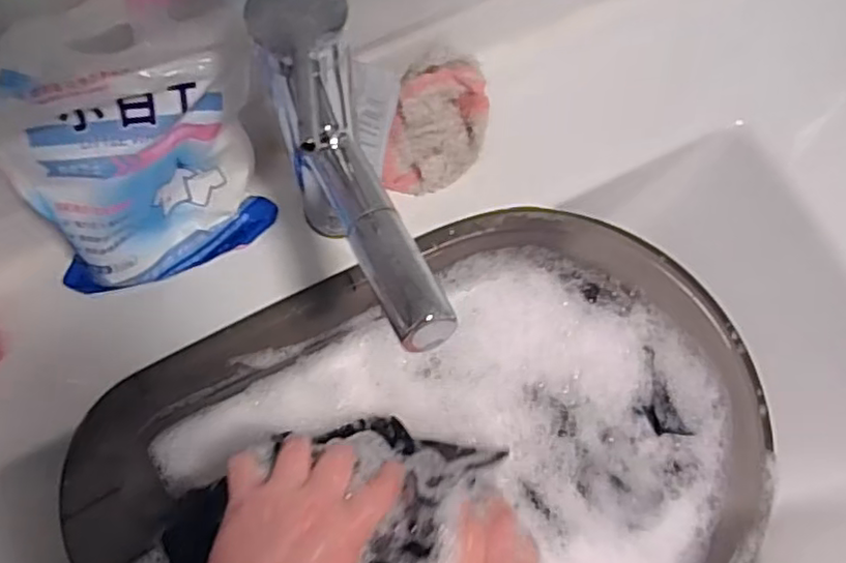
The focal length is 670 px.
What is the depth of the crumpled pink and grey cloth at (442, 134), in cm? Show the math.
Endpoints: (453, 56), (422, 195)
Real size ≈ 10.1 cm
Size in the image = √((453 − 422)² + (195 − 56)²) = 142 px
Depth = focal length × real size / size in the image = 670 × 10.1 / 142 = 47.7 cm
